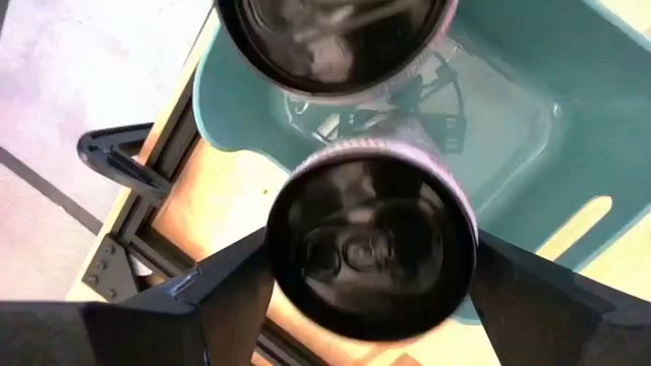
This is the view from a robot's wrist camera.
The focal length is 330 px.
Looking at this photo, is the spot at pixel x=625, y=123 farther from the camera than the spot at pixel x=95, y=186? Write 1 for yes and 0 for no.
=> 0
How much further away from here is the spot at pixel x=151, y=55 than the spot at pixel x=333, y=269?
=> The range offset of the spot at pixel x=151, y=55 beyond the spot at pixel x=333, y=269 is 952 mm.
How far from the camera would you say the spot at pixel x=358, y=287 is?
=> The camera is separated from the spot at pixel x=358, y=287 by 90 mm.
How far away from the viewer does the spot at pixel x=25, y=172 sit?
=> The depth at the spot at pixel x=25, y=172 is 1280 mm.
